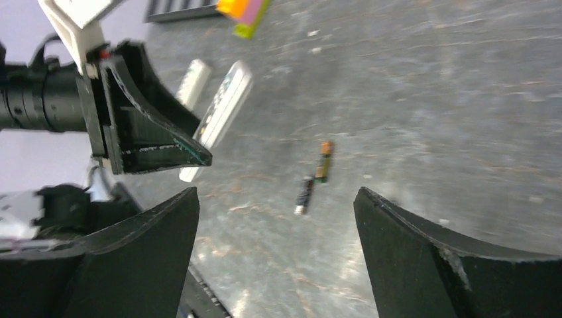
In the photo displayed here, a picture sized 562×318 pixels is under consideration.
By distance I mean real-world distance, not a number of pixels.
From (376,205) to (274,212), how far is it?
22.1 cm

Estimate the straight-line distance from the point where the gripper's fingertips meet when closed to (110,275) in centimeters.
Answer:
8.9

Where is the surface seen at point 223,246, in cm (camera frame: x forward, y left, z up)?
(37.6, 7.4, -11.3)

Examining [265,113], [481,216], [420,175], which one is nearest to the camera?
[481,216]

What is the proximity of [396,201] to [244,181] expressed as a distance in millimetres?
193

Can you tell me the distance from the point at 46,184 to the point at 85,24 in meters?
0.688

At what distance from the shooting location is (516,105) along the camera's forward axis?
20.3 centimetres

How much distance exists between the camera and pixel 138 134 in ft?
0.823

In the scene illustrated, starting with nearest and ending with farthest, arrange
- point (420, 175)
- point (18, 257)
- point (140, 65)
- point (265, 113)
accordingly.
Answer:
point (18, 257) → point (420, 175) → point (140, 65) → point (265, 113)

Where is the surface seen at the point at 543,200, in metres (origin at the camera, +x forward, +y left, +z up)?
(0.186, -0.173, -0.026)

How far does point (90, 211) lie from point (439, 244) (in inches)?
22.03

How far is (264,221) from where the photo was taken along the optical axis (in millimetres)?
338

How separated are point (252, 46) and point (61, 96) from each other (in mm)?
247

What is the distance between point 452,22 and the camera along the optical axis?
0.784 ft

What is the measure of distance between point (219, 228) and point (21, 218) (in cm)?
29.2

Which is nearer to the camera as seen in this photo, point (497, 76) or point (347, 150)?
point (497, 76)

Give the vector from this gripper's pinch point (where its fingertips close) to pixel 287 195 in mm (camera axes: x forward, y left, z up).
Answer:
(172, -11, -23)

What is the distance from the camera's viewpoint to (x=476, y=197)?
0.210 m

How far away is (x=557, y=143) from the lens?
0.187 metres

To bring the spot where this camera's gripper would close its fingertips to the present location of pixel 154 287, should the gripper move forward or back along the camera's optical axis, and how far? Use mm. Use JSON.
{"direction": "back", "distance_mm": 53}

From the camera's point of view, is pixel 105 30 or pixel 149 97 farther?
pixel 105 30

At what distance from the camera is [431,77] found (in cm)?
24.3

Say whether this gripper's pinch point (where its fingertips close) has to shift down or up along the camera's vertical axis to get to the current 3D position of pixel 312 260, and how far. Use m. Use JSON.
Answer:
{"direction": "down", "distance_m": 0.084}

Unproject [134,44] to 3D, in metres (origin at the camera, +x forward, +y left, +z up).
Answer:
(0.265, 0.135, 0.108)

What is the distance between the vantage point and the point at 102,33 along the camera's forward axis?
0.227 m

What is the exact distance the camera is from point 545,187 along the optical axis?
0.186 meters
